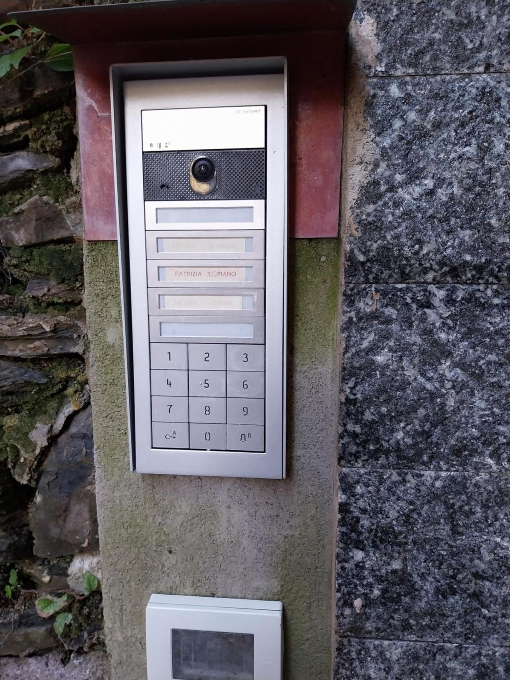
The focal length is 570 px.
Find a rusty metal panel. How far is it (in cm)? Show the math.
Position in the image: (304, 121)
Opposite edges: (79, 119), (340, 121)
Span in the image = sqrt((340 - 79)^2 + (121 - 119)^2) = 261 px
Physical span ≈ 20.8 cm
Distance from the camera = focal length * physical span / span in the image = 570 * 20.8 / 261 = 45.4 cm
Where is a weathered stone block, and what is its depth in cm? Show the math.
Position in the image: (66, 493)
Opposite edges: (57, 556), (80, 412)
Span in the image = sqrt((80 - 57)^2 + (556 - 412)^2) = 146 px
Physical span ≈ 13.8 cm
Distance from the camera = focal length * physical span / span in the image = 570 * 13.8 / 146 = 53.9 cm
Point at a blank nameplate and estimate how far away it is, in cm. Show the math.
Position in the image: (206, 244)
Opposite edges: (147, 244), (264, 244)
Span in the image = 264 - 147 = 117 px
Physical span ≈ 9.4 cm
Distance from the camera = focal length * physical span / span in the image = 570 * 9.4 / 117 = 45.8 cm
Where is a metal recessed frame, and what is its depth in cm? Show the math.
Position in the image: (137, 264)
Opposite edges: (195, 64), (208, 472)
Span in the image = sqrt((208 - 195)^2 + (472 - 64)^2) = 408 px
Physical span ≈ 33.7 cm
Distance from the camera = focal length * physical span / span in the image = 570 * 33.7 / 408 = 47.1 cm
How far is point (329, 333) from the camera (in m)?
0.482
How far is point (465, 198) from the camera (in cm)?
44.1
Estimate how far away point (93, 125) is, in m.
0.468
